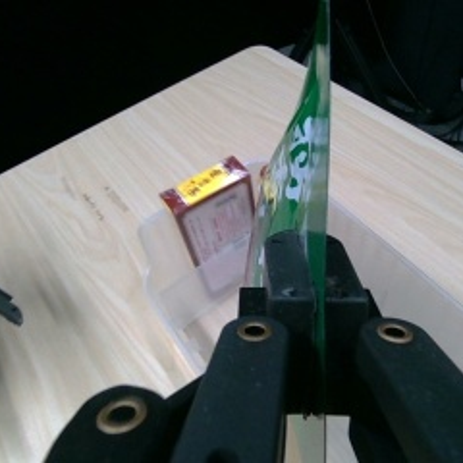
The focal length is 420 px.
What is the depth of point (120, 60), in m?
0.862
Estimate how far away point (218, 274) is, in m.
0.337
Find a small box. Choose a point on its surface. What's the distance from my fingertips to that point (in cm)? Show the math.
Where the fingertips would meet: pixel (291, 255), depth: about 11.2 cm
Small box: pixel (209, 201), depth: about 27.7 cm
Ahead = object depth - fingertip depth = 27.7 - 11.2 = 16.5 cm
Right of the fingertips: about -4.1 cm
Down from the fingertips: about -2.6 cm
Distance = sqrt(ahead^2 + right^2 + down^2) = sqrt(16.5^2 + (-4.1)^2 + (-2.6)^2) = 17.2 cm
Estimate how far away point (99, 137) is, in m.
0.530
